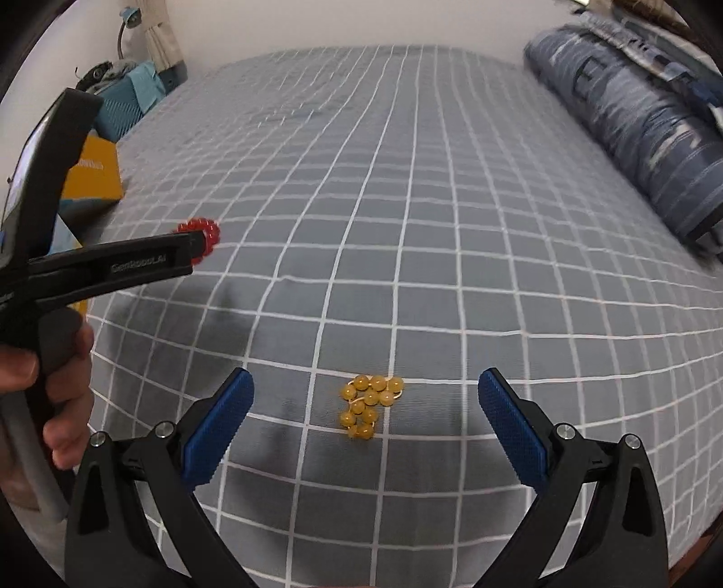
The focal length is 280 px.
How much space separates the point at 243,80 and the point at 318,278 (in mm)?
888

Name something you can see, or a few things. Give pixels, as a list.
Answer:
- yellow bead bracelet [371,405]
- red bracelet [212,234]

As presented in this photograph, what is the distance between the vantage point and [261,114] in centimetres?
48.0

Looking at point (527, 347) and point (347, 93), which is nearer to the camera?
point (527, 347)

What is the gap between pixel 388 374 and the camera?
0.572 feet

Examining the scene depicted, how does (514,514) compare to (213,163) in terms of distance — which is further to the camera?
(213,163)

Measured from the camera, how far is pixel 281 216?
0.266m

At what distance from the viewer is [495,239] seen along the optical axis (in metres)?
0.240

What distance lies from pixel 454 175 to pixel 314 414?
0.984 feet

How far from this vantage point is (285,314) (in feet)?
0.653

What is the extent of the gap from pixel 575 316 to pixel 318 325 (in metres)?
0.212

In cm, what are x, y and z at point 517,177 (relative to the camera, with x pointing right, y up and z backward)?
(20.0, 15.8, -31.4)

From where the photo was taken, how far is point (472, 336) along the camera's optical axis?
18.7 cm

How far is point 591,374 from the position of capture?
16.2cm

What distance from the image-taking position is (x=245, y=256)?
0.772 feet

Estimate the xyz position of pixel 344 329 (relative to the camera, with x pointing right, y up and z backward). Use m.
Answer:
(-0.017, -0.024, -0.192)

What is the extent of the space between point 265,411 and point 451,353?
13.0cm

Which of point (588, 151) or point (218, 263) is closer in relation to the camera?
point (218, 263)
